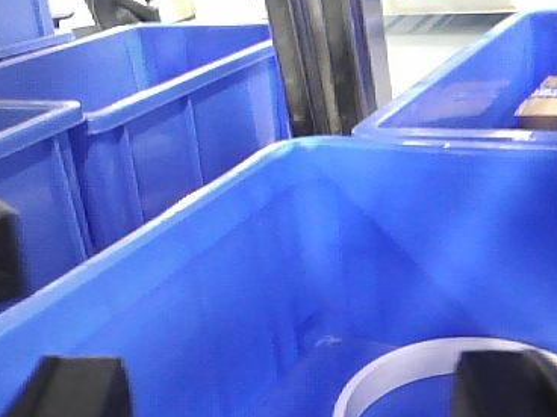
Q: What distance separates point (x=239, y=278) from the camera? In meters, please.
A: 0.480 metres
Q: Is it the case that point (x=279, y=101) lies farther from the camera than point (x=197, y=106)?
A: yes
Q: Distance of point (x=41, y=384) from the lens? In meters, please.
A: 0.103 metres
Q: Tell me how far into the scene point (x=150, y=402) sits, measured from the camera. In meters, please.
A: 0.417 metres
